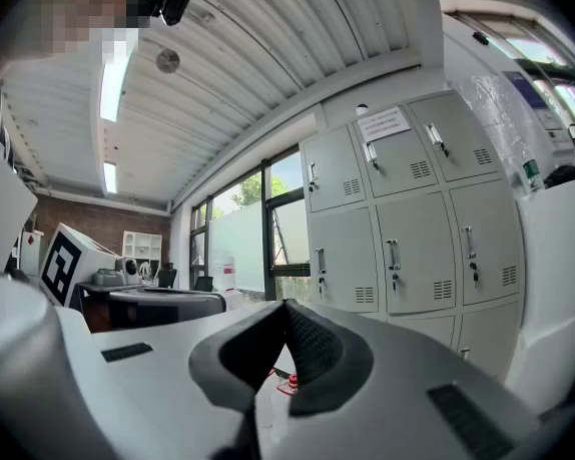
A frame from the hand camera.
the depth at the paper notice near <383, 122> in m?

0.54 m.

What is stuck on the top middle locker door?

A paper notice

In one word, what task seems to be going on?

Reaching

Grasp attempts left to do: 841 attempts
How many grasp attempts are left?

841 attempts

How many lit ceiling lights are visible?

Two

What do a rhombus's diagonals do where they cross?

They bisect each other at right angles.

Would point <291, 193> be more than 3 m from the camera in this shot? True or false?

False.

